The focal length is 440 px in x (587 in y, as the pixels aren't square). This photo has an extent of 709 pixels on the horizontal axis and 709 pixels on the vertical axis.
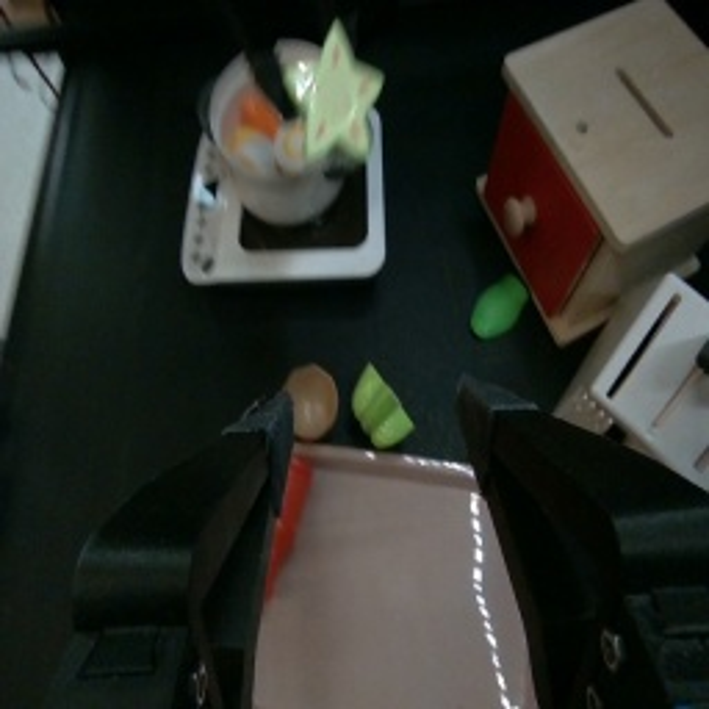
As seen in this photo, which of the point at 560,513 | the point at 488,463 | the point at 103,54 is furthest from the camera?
the point at 103,54

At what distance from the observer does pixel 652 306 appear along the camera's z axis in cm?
26.1

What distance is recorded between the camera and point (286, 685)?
11.46 inches

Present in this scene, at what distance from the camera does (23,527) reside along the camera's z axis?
1.065ft

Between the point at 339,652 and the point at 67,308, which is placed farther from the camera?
the point at 67,308

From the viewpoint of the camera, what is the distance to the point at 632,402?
0.809ft

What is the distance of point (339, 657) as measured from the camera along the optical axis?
0.298 metres

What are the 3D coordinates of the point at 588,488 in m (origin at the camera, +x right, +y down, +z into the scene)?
(0.043, 0.019, 0.079)

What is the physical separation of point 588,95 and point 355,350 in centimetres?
23.6

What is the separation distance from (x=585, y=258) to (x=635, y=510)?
28.7 cm

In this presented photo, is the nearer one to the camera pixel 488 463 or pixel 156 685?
pixel 156 685

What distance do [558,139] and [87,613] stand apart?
0.343m

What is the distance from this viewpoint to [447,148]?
471 mm

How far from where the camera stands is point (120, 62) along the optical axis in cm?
51.8

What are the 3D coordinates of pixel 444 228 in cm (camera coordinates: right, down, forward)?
(8.7, -9.2, 43.2)

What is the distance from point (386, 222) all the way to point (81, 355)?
0.293 metres

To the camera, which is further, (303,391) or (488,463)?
(303,391)

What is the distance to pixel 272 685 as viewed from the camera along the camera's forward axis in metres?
0.291

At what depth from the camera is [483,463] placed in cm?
12.8

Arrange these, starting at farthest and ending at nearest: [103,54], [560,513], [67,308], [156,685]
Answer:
[103,54], [67,308], [560,513], [156,685]

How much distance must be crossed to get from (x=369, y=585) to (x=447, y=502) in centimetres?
7.6

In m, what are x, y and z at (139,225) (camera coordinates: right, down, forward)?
(-0.215, -0.094, 0.429)

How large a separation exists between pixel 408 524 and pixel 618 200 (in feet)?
0.749
